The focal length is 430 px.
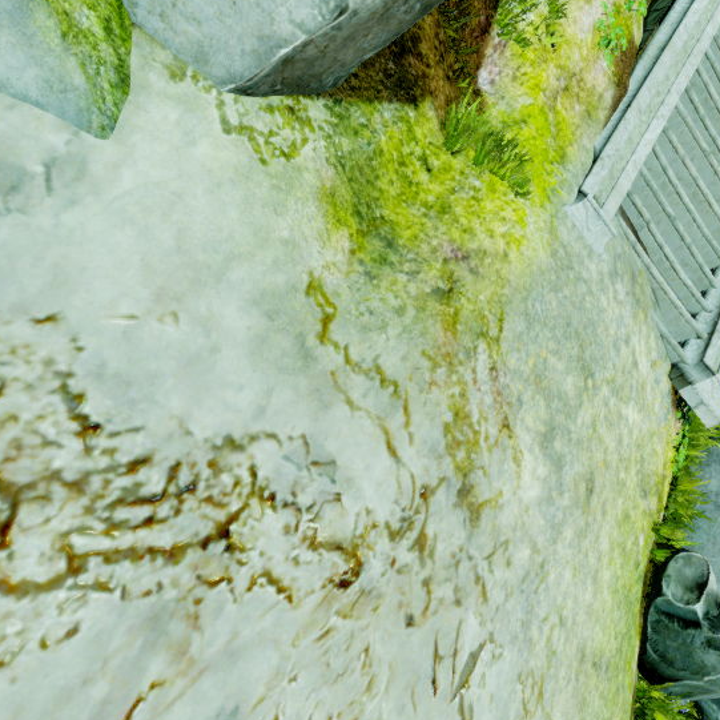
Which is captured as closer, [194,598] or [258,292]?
[194,598]

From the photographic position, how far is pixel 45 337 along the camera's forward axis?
5.49 feet

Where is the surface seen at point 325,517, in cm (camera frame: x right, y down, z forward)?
(-17, 79, 210)

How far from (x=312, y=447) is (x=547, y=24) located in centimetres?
447

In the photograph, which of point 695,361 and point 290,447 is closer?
point 290,447

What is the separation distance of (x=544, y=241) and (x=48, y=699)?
3.91 meters

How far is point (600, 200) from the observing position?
426 centimetres

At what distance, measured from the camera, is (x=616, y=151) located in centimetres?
437

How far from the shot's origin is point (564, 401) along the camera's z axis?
10.6 feet

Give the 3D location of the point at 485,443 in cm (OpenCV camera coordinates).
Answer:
(80, 54, 267)

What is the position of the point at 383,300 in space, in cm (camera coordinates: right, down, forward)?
(14, -34, 249)

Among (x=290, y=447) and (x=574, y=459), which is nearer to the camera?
(x=290, y=447)

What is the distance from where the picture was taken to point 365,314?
2424mm

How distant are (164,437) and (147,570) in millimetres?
538

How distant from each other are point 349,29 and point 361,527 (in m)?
2.36

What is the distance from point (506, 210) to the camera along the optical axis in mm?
3086

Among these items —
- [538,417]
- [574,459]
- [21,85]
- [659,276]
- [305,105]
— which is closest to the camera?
[21,85]

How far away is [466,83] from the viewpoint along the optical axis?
340cm

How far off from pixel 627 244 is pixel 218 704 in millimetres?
5229

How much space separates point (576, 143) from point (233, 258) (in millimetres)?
3824

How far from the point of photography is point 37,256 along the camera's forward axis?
5.56 feet

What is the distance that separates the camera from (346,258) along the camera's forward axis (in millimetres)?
2432

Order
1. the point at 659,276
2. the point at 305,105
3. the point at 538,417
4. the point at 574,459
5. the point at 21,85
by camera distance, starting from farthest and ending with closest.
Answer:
the point at 659,276
the point at 574,459
the point at 538,417
the point at 305,105
the point at 21,85
